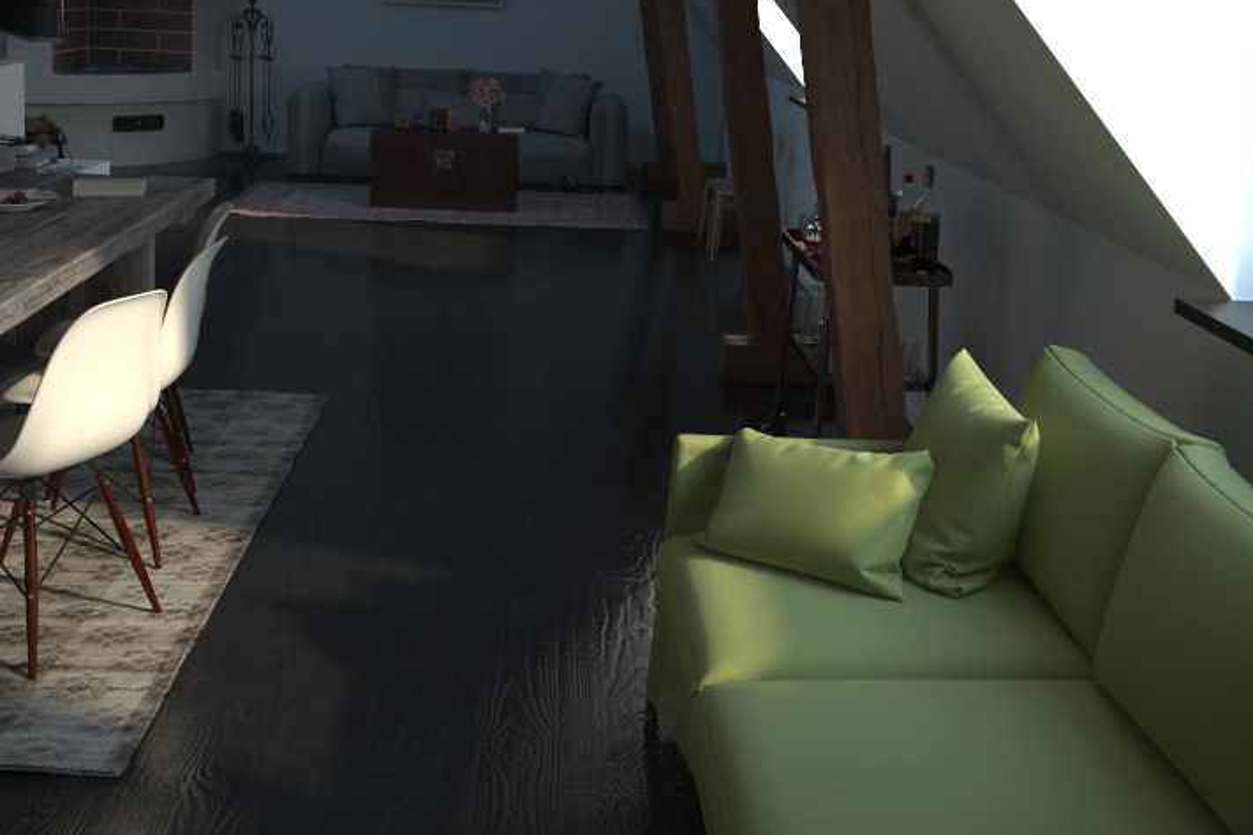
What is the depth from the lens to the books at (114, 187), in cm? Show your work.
Edge pixels: (72, 187), (146, 186)
Actual size parallel to the image plane ≈ 23.0 cm
Size in pixels = √((146 − 72)² + (187 − 186)²) = 74 px
Focal length ≈ 1560 px
Depth = focal length × actual size / size in pixels = 1560 × 23.0 / 74 = 484.9 cm
